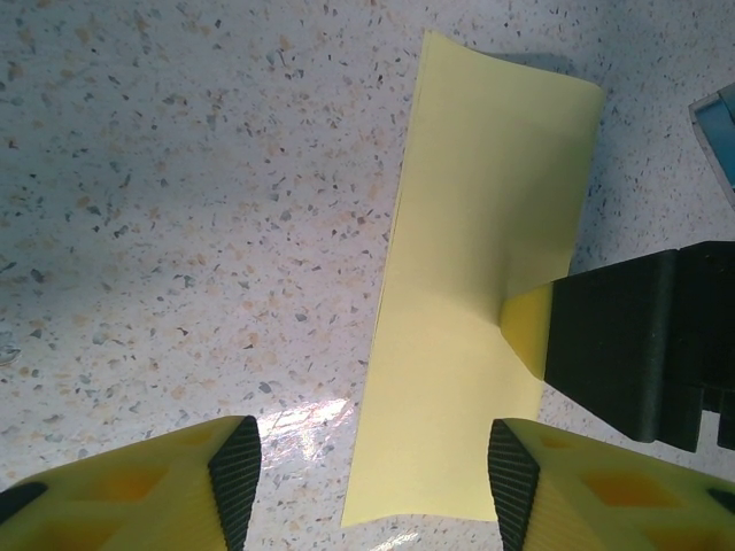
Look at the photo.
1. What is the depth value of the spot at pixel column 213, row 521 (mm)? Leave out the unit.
70
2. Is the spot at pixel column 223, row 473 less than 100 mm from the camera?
yes
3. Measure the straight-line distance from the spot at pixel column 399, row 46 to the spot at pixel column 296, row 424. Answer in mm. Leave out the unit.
141
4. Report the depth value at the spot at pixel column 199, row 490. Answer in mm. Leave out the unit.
65
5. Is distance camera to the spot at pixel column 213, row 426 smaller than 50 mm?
no
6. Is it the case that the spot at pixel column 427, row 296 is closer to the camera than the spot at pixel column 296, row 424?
no
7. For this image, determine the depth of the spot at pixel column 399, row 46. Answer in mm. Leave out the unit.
160
